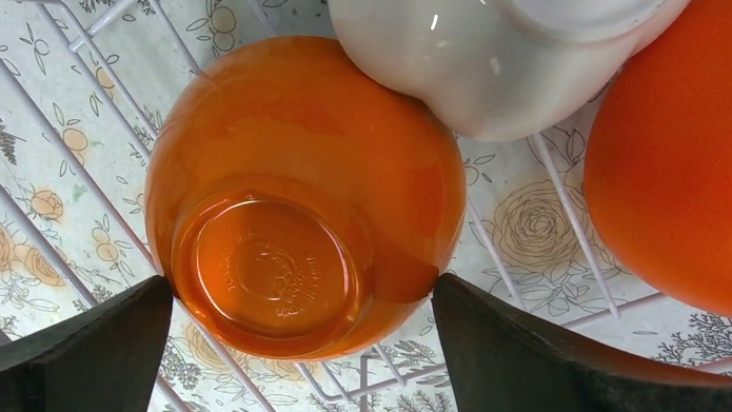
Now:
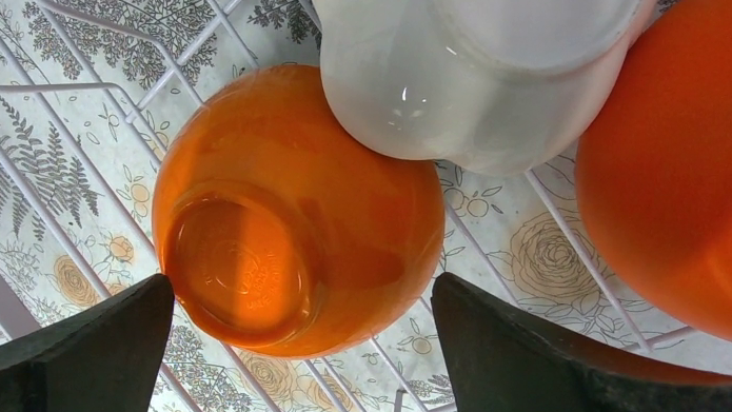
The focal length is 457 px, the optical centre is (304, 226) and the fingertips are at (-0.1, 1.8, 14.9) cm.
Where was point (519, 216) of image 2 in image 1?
[507, 186]
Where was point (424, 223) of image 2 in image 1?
[452, 209]
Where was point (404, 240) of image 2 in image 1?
[436, 231]
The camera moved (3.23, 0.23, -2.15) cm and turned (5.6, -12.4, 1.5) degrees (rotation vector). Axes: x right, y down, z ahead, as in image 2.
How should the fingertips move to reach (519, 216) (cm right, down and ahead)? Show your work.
In image 1: (507, 186)
Lens distortion: small
Corrected for the turn = (507, 186) rotated by (-5.6, 12.4, -1.5) degrees = (638, 221)
Shift in x = 638 - 519 = 119 px
Pixels from centre = 638 - 304 = 334 px
Depth = (focal length × move right - pixels from centre × move ahead) / shift = (457 × 3.23 - 334 × (-2.15)) / 119 = (1476.11 - (-718.1)) / 119 = 2194.21 / 119 = 18.4 cm
Right of the camera = (x - centre x) × depth / focal length = (519 - 304) × 18.4 / 457 = 8.7 cm
Down from the camera = (y - centre y) × depth / focal length = (216 - 226) × 18.4 / 457 = -0.4 cm
Offset = (right, down, depth) - fingertips = (8.7, -0.4, 18.4) - (-0.1, 1.8, 14.9) = (8.8, -2.2, 3.5) cm
Is that point where the fingertips would close? no
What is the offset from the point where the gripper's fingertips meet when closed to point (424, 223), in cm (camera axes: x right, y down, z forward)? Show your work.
In image 1: (452, 209)
Lens distortion: small
Corrected for the turn = (452, 209) rotated by (-5.6, 12.4, -1.5) degrees = (572, 249)
Shift in x = 572 - 424 = 148 px
Pixels from centre = 572 - 304 = 268 px
Depth = (focal length × move right - pixels from centre × move ahead) / shift = (457 × 3.23 - 268 × (-2.15)) / 148 = (1476.11 - (-576.2)) / 148 = 2052.31 / 148 = 13.9 cm
Right of the camera = (x - centre x) × depth / focal length = (424 - 304) × 13.9 / 457 = 3.6 cm
Down from the camera = (y - centre y) × depth / focal length = (223 - 226) × 13.9 / 457 = -0.1 cm
Offset = (right, down, depth) - fingertips = (3.6, -0.1, 13.9) - (-0.1, 1.8, 14.9) = (3.7, -1.9, -1.0) cm
Is that point where the fingertips would close? no
